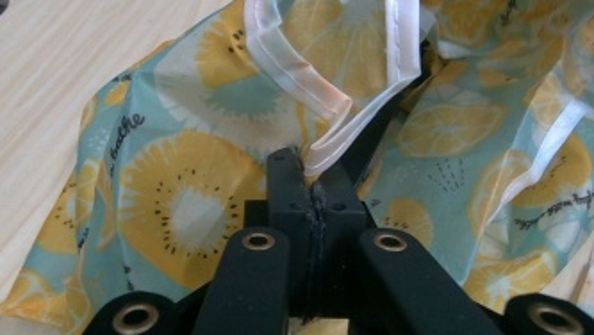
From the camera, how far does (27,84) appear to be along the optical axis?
0.773ft

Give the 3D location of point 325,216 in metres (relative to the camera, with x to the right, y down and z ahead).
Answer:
(0.006, 0.010, 0.081)

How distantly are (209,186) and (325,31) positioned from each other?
56 millimetres

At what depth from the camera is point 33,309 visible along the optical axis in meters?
0.162

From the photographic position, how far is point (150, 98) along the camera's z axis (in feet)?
0.377

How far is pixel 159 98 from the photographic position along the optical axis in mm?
115

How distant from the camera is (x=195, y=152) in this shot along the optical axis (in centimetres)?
11.6

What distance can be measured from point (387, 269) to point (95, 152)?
150mm

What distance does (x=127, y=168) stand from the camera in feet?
0.371

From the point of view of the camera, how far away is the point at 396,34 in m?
0.093

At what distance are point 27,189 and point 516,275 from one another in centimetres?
24.5

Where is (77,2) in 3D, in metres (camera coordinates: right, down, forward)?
(-0.166, -0.125, 0.275)

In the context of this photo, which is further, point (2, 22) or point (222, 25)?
point (2, 22)

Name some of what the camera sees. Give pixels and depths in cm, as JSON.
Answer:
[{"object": "hem", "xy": [334, 132], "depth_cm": 9.9}]

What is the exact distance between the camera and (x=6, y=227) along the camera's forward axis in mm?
192

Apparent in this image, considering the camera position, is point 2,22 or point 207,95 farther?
point 2,22

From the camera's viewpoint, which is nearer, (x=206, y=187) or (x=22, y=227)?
(x=206, y=187)

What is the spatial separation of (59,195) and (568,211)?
0.791 ft
